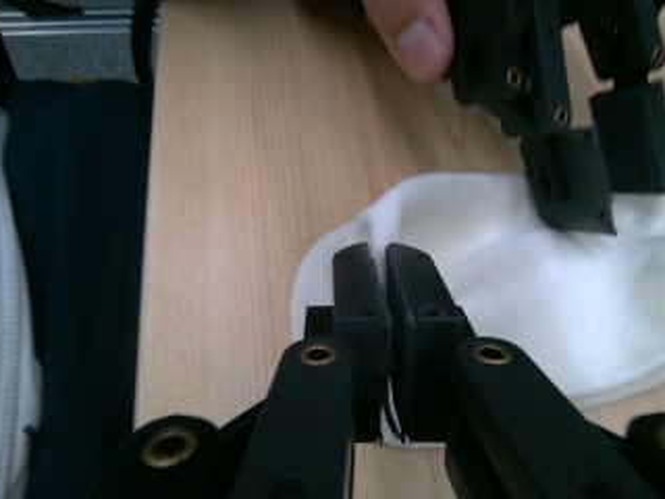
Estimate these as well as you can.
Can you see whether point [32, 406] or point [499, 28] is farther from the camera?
point [32, 406]
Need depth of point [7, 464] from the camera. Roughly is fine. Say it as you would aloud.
fifteen centimetres
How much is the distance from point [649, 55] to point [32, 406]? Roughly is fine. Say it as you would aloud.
twenty-four centimetres
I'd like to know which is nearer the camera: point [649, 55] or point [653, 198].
point [649, 55]
